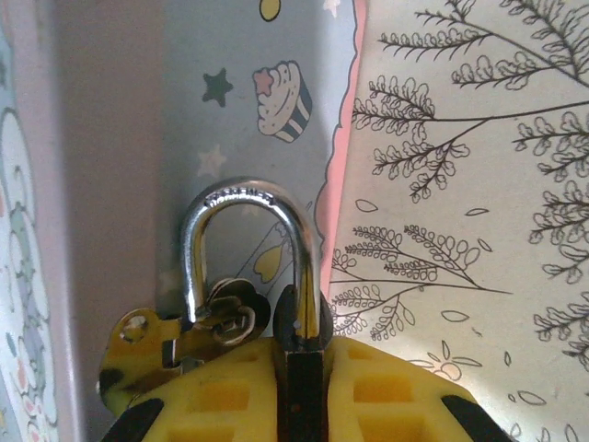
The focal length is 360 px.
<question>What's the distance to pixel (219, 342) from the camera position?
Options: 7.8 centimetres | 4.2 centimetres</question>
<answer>7.8 centimetres</answer>
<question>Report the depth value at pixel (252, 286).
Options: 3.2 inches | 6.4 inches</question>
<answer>3.2 inches</answer>
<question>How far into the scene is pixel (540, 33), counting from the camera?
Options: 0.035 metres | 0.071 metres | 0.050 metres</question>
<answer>0.071 metres</answer>
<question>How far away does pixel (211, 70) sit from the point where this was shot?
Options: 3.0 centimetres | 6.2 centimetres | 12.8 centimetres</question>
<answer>6.2 centimetres</answer>
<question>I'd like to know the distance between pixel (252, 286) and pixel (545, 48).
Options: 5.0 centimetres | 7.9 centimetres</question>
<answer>7.9 centimetres</answer>
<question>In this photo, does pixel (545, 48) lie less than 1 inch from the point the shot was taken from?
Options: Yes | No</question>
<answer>No</answer>
